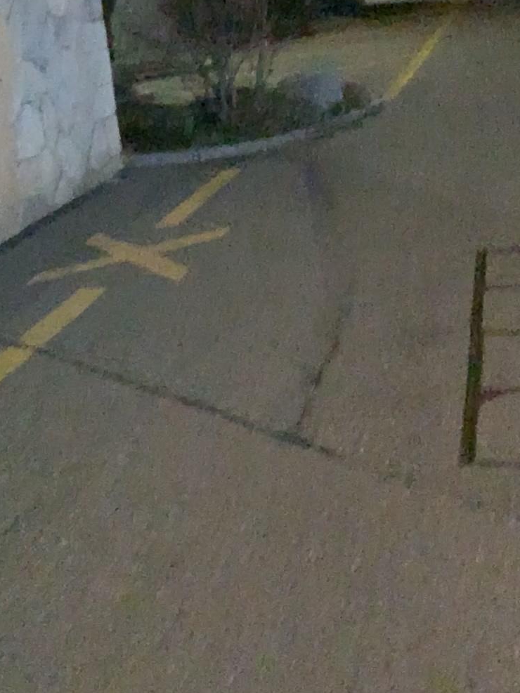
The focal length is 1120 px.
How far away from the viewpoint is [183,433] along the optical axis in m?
3.54

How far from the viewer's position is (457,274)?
15.7ft

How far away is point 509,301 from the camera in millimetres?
4498

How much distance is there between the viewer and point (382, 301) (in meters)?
4.60

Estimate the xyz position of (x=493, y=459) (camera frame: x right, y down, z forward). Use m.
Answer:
(0.64, 0.30, 3.21)

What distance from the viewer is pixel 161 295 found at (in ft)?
16.2

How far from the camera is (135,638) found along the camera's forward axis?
8.20ft

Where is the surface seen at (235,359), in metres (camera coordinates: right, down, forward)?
(-0.09, 0.05, 4.19)

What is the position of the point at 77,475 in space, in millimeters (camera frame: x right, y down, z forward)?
(-530, 371, 3284)

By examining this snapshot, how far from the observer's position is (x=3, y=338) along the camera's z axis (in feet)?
14.8

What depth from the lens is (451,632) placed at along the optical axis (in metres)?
2.45

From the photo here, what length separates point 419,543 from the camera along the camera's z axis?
281cm
